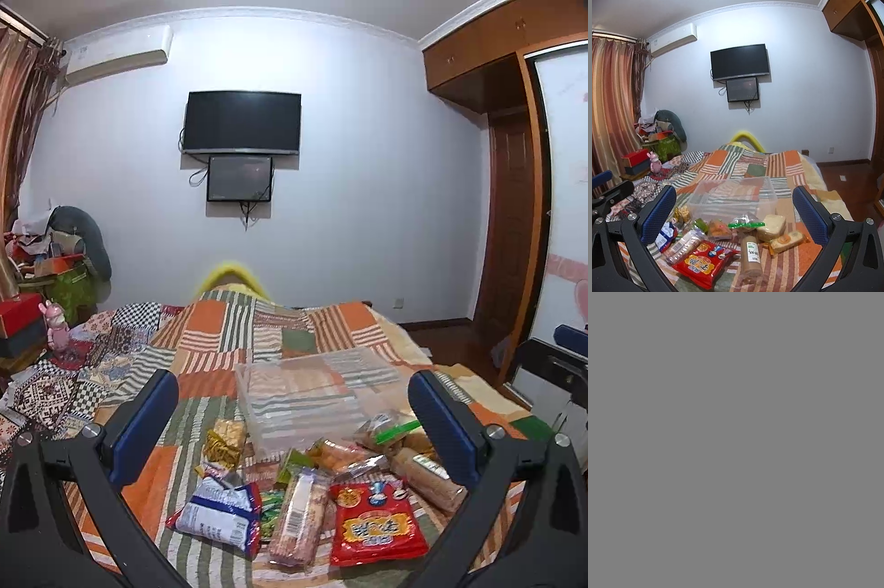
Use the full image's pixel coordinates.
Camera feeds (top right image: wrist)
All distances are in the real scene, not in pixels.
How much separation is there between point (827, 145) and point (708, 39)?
2256 mm

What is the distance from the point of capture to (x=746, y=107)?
1.741 meters

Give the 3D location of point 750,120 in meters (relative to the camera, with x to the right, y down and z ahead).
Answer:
(0.160, -0.334, 1.785)

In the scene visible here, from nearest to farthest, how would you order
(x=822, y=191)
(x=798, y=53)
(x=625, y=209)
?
(x=822, y=191)
(x=625, y=209)
(x=798, y=53)

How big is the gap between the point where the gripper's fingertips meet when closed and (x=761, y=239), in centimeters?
24.7

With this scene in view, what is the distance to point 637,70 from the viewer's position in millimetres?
1616

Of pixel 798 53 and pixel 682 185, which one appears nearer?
pixel 682 185

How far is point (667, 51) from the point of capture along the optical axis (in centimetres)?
165.6

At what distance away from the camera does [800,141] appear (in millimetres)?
1740

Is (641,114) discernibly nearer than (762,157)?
No

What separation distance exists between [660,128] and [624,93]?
33.59 inches

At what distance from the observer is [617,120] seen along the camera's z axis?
135.0 cm

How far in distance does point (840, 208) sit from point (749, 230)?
319mm

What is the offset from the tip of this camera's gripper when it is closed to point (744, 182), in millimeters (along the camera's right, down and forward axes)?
(28, 93, 373)

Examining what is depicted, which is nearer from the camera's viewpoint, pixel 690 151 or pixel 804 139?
pixel 804 139

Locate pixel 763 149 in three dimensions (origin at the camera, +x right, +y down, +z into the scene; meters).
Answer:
(0.337, 0.052, 1.854)

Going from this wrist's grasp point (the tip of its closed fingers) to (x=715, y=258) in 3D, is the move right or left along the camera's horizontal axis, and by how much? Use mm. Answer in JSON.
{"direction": "left", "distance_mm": 40}

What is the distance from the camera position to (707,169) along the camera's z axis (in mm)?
884

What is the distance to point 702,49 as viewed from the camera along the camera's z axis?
1.589 m

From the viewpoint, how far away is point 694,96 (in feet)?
5.960

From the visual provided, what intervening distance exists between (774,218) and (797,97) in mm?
1634

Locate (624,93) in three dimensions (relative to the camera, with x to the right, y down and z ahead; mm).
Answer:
(-1661, -783, 1422)

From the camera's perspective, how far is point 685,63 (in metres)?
1.688

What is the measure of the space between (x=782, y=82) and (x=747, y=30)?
89.1cm

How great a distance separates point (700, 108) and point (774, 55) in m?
1.234

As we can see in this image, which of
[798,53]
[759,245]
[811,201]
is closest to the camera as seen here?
[811,201]

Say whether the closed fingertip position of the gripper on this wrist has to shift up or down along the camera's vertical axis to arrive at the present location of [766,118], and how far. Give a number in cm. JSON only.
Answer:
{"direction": "up", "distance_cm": 38.7}
